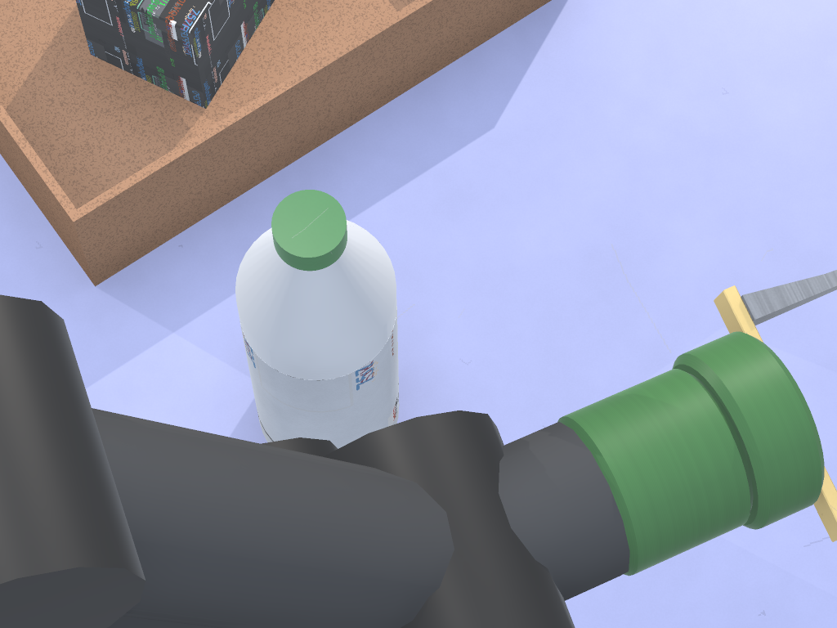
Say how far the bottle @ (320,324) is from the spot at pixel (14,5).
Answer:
The bottle @ (320,324) and the spot at pixel (14,5) sit about 13.5 inches from each other.
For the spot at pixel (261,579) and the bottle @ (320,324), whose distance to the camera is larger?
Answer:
Seen from the camera, of the spot at pixel (261,579) and the bottle @ (320,324) the further one is the bottle @ (320,324).
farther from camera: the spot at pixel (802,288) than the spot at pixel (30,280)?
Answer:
No.
